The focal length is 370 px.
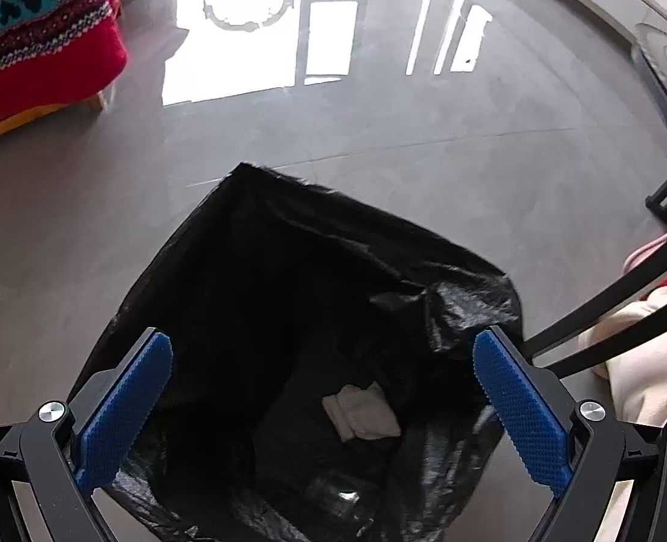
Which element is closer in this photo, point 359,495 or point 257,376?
point 359,495

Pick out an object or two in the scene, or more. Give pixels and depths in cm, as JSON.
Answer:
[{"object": "open black trash bag", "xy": [262, 274], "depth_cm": 41.6}, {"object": "crumpled white tissue", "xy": [362, 412], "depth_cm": 45.8}]

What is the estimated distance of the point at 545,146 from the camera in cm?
77.5

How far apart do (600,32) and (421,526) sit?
7.609ft

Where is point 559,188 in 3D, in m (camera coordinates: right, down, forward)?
(0.504, -0.174, 0.713)

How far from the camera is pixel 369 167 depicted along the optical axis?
0.69 metres

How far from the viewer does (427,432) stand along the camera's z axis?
1.129 ft

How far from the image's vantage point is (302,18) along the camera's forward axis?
38.46 inches

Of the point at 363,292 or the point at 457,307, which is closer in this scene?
the point at 457,307

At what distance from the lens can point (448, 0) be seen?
1.18 m

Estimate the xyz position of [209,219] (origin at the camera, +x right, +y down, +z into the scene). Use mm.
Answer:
(-121, -49, 349)

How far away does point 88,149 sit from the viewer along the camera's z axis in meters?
0.66

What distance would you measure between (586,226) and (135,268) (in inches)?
34.42

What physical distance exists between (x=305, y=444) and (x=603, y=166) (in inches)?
37.04

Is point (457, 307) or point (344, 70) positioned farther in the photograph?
point (344, 70)

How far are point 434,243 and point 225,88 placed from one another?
67.5cm

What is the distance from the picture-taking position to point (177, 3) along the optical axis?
40.29 inches

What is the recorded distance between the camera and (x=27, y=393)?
1.419 ft
